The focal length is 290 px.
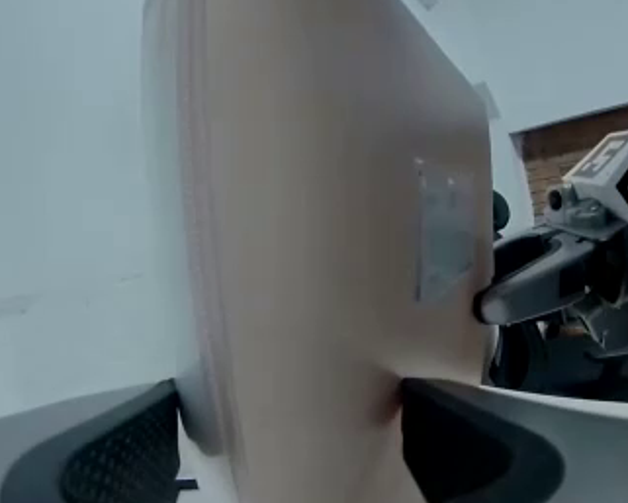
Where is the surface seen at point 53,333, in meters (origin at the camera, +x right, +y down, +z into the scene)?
(-0.296, 0.097, 0.263)

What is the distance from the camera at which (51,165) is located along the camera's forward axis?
0.267 metres

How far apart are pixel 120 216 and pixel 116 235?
25 mm

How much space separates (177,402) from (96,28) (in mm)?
495

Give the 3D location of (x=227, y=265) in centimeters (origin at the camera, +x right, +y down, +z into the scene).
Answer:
(-1.6, 0.3, 5.2)

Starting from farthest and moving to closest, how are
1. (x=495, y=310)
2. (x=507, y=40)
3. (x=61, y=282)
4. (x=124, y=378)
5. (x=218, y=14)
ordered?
1. (x=507, y=40)
2. (x=124, y=378)
3. (x=61, y=282)
4. (x=495, y=310)
5. (x=218, y=14)

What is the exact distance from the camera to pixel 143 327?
0.335 m

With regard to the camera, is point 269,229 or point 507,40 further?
point 507,40

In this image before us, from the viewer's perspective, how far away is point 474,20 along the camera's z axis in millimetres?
1200

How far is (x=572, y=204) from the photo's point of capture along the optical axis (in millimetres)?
198

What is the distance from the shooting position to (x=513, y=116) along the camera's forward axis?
3.920ft

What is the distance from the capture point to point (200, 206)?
0.049 m

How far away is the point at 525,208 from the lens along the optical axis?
1.305m

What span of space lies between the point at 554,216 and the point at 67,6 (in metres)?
0.633

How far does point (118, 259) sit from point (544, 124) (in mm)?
1650

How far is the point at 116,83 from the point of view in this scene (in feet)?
1.038

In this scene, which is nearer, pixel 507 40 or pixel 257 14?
pixel 257 14

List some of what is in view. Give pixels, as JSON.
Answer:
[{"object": "box", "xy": [321, 312]}]
